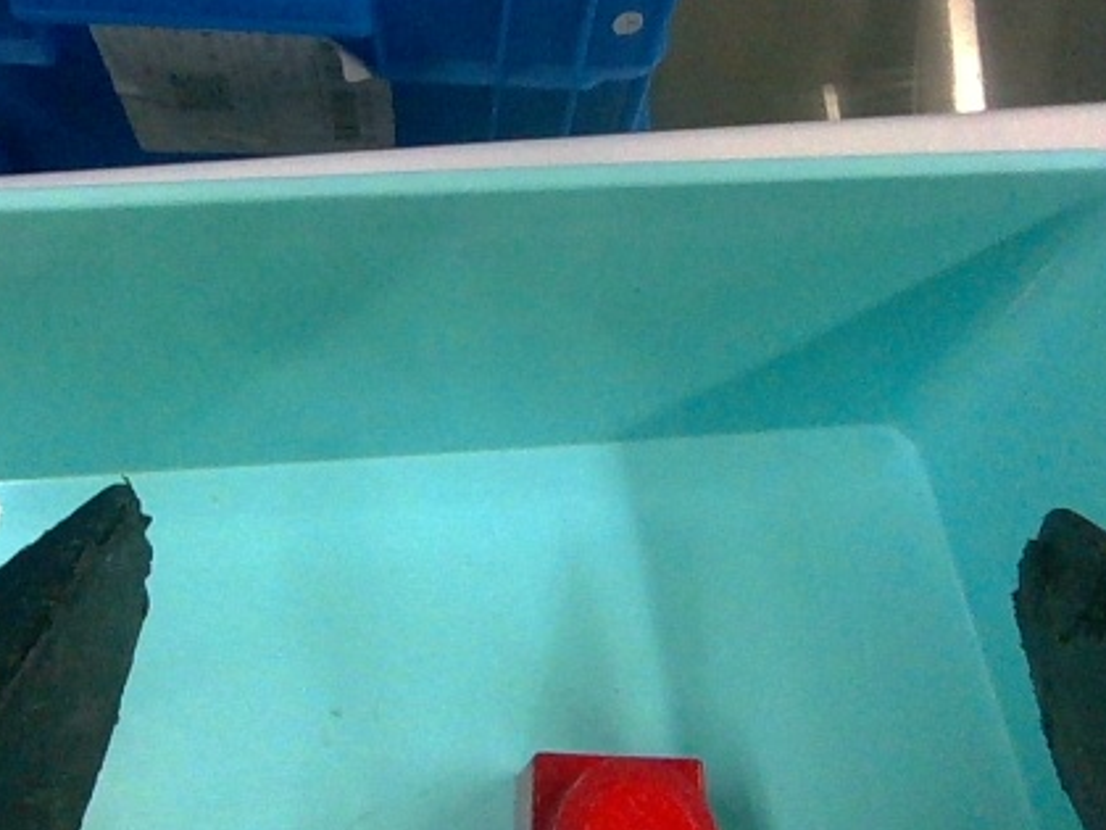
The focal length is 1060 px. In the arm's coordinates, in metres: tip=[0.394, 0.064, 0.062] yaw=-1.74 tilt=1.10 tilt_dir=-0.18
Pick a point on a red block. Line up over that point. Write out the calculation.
Red block: at (625, 828)
Spot straight below the gripper: (509, 769)
Error right in the image ≈ 0.015 m
Error up in the image ≈ -0.017 m
Image right, in the arm's axes = (cos(yaw), sin(yaw)) = (cos(-1.74), sin(-1.74)) = (-0.168, -0.986)
Image up, in the arm's axes = (-sin(yaw), cos(yaw)) = (0.986, -0.168)
Move = error right · image right + error up · image up = 0.015 · (-0.168, -0.986) + (-0.017) · (0.986, -0.168) = (-0.019, -0.012) m
New position = tip + move = (0.394, 0.064) + (-0.019, -0.012) = (0.375, 0.052) m
Length of the move = √((-0.019)² + (-0.012)²) = 0.022 m
Lined up already (within 0.02 m)? 0.022 ≥ 0.02, so no
